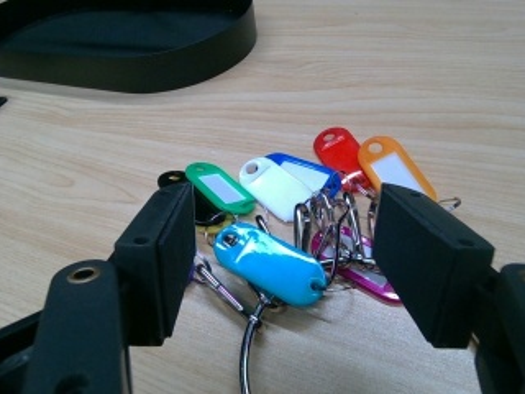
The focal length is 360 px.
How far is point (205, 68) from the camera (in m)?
0.266
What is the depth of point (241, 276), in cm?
14.3
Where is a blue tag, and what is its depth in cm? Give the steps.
Position in the image: (276, 266)
Edge pixels: (217, 236), (322, 292)
Apparent span = √((322 − 217)² + (292 − 236)²) = 119 px
True span ≈ 4.8 cm
Depth = focal length × true span / apparent span = 360 × 4.8 / 119 = 14.5 cm
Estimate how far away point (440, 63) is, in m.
0.250
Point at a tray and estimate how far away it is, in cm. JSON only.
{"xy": [132, 46], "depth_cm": 33.0}
